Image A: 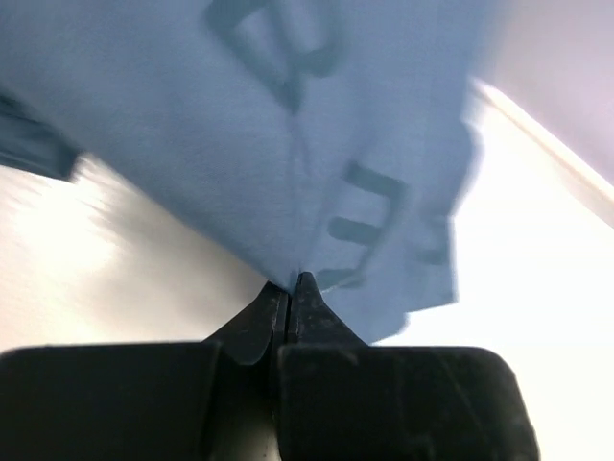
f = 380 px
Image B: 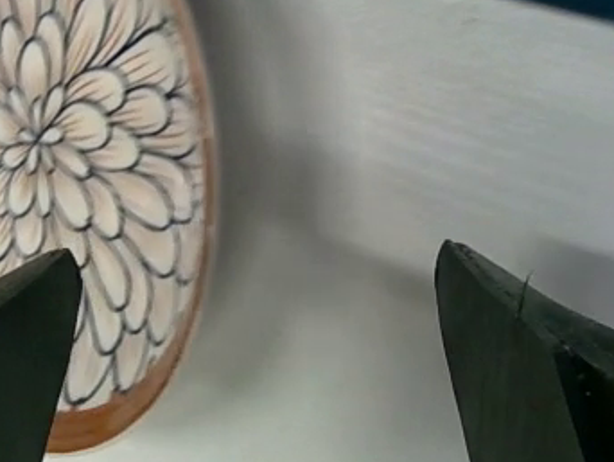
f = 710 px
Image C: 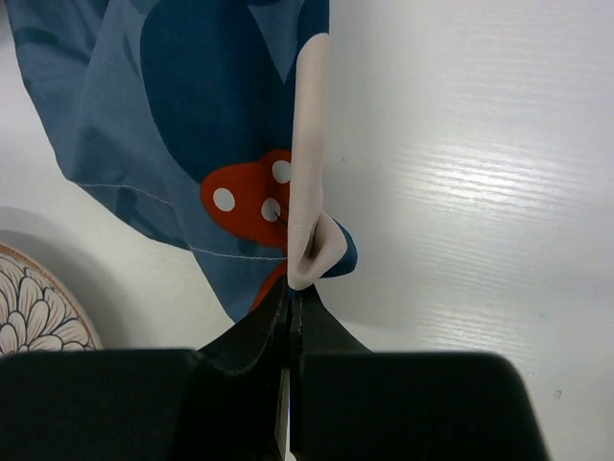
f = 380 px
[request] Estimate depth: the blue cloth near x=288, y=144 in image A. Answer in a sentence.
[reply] The camera is 8.1 in from the blue cloth near x=288, y=144 in image A.
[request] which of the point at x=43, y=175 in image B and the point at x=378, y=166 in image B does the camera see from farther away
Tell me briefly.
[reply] the point at x=43, y=175 in image B
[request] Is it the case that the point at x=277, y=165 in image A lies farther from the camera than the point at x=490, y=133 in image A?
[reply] No
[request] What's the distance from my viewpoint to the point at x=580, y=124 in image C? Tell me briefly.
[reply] Approximately 7.7 in.
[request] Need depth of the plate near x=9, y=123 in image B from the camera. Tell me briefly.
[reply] Depth: 10.1 in.
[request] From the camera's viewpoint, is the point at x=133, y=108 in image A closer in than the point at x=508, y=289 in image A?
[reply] Yes
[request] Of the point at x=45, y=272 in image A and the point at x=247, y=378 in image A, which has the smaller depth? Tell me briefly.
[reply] The point at x=247, y=378 in image A.
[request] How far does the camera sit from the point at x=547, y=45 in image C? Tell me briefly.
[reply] Depth: 7.6 in.
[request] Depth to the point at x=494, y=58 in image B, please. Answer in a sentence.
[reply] It's about 6.5 in away.
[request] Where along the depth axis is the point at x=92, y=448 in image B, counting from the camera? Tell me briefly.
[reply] About 8.8 in.
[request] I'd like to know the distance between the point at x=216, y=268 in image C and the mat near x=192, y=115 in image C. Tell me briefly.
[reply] About 2.6 in.
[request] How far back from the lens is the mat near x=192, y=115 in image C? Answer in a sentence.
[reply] It's about 5.9 in away.
